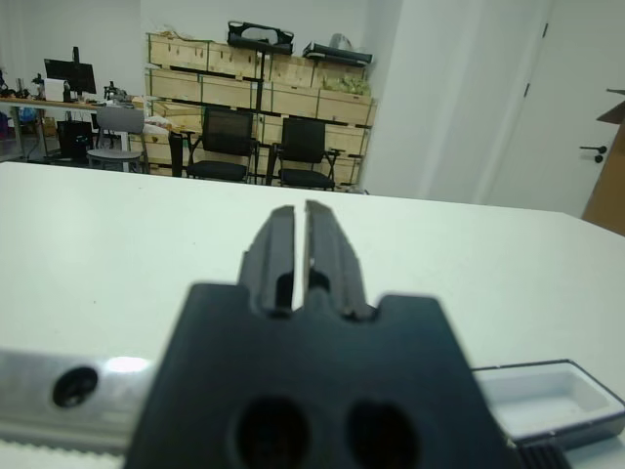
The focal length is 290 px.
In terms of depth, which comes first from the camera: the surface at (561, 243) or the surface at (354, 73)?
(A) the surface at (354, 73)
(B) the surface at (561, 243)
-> (B)
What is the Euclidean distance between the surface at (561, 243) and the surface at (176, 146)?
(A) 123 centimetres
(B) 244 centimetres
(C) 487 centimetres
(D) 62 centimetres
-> (B)
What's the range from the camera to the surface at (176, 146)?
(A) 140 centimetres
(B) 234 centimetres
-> (B)
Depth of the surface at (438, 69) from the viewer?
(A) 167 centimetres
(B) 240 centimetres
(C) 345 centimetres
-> (B)
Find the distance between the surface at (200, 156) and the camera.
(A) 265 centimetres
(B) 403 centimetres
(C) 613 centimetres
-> (A)
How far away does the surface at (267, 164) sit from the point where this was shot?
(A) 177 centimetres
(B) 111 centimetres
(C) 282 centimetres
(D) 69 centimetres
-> (C)
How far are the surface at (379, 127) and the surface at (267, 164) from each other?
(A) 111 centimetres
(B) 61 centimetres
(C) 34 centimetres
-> (A)
